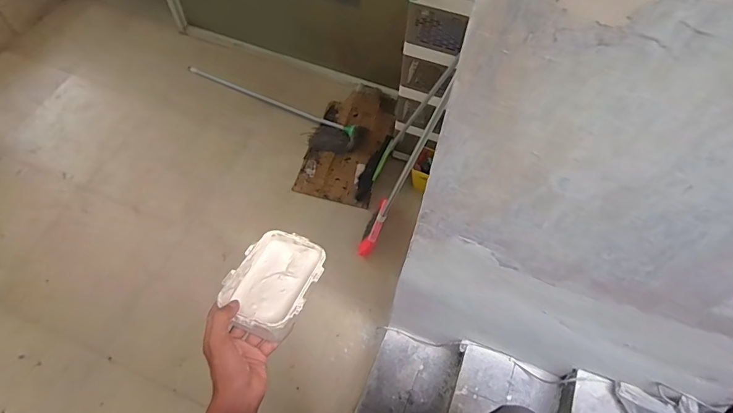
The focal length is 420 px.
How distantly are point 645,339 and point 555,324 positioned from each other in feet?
0.759

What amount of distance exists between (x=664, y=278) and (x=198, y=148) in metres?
2.140

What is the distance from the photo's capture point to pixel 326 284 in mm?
1835

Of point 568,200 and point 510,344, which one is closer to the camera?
point 568,200

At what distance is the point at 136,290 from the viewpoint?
1.768 meters

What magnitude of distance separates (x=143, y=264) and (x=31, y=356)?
524 millimetres

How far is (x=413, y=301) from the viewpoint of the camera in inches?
54.74

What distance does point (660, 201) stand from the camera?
57.3 cm

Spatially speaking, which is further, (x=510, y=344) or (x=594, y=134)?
(x=510, y=344)

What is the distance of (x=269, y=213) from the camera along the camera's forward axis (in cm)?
204.3

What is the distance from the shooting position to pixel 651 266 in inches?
26.78

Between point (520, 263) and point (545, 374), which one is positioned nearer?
point (520, 263)

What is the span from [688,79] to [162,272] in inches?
75.21

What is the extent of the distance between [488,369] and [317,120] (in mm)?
1541

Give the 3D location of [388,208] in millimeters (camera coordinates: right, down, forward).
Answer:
(95, 7, 1803)

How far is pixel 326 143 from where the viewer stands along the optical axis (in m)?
2.197

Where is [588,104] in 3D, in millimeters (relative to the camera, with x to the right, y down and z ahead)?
(260, -119, 486)

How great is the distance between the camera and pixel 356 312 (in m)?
1.767

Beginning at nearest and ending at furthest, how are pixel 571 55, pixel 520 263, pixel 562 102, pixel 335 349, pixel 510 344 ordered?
1. pixel 571 55
2. pixel 562 102
3. pixel 520 263
4. pixel 510 344
5. pixel 335 349

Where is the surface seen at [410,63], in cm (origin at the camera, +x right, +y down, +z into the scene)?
(17.8, -58.1, 169.7)

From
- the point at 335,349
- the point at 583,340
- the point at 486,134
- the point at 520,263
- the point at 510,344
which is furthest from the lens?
the point at 335,349

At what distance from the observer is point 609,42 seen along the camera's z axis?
421mm

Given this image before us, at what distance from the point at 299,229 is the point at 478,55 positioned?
5.287ft
